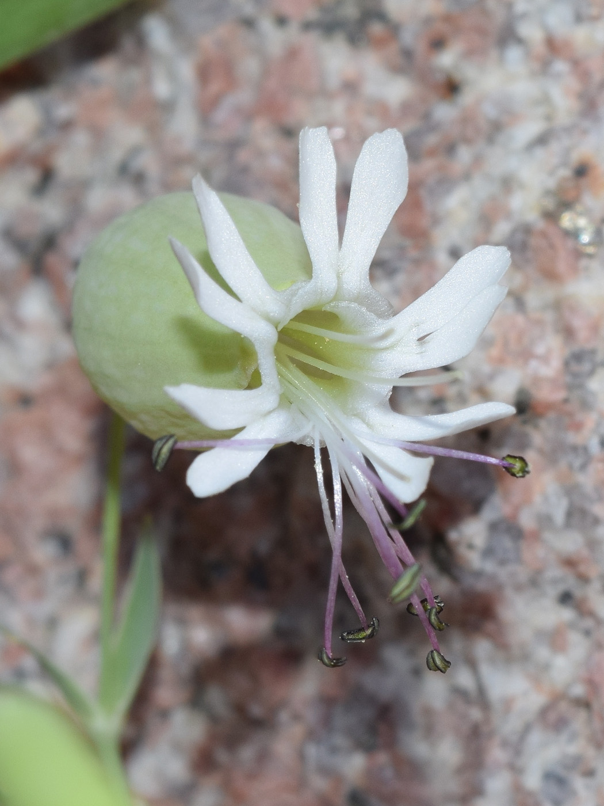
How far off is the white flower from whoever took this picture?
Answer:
2.3in
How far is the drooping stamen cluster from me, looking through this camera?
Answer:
2.2in
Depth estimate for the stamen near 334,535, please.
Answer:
2.3in
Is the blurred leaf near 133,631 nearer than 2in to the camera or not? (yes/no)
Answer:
no
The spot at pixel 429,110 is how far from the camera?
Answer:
2.9in
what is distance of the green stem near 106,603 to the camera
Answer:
2.8in
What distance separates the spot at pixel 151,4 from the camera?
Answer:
3.1in
